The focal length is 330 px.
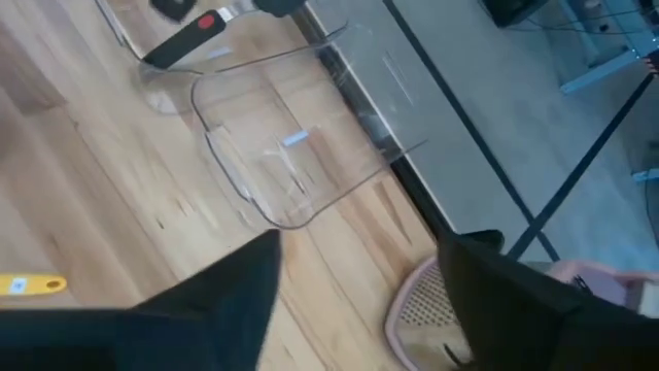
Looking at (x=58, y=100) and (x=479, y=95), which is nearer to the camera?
(x=58, y=100)

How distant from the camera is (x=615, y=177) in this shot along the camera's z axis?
8.393ft

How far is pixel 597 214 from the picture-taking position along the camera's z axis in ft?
7.598

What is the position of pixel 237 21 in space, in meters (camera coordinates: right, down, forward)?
(-0.129, -0.230, 0.464)

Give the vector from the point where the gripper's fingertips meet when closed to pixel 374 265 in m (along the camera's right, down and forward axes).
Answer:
(0.050, 0.088, 0.347)

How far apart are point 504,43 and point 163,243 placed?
8.940 feet

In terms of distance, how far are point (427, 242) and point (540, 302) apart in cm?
46.2

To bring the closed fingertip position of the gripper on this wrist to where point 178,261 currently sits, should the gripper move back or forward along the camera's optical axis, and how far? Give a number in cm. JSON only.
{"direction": "forward", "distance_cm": 24.4}

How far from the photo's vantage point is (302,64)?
19.39 inches

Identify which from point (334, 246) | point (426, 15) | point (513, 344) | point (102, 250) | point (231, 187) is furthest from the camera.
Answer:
point (426, 15)

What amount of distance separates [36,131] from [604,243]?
2.920m

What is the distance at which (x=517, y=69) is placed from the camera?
2386 millimetres

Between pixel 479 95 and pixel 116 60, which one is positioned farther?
pixel 479 95

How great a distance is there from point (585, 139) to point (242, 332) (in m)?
3.154

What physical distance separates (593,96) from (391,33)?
2.023m

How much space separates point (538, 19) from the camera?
2642 millimetres

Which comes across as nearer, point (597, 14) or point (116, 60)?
point (116, 60)

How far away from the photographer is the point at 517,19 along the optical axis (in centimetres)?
236.7

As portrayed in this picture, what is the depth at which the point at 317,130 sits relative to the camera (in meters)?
0.474

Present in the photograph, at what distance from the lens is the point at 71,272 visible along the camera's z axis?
0.311 meters

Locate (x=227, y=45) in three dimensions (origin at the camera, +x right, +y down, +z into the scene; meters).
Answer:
(-0.137, -0.188, 0.446)

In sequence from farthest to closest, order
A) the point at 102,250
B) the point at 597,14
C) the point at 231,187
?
the point at 597,14, the point at 231,187, the point at 102,250

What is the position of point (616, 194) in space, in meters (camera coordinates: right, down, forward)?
(2.144, 0.057, 2.491)

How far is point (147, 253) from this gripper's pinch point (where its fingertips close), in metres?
0.309

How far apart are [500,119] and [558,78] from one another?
925mm

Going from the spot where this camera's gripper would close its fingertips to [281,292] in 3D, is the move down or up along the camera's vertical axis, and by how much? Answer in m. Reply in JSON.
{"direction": "down", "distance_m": 0.105}

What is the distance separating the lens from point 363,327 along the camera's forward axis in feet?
1.395
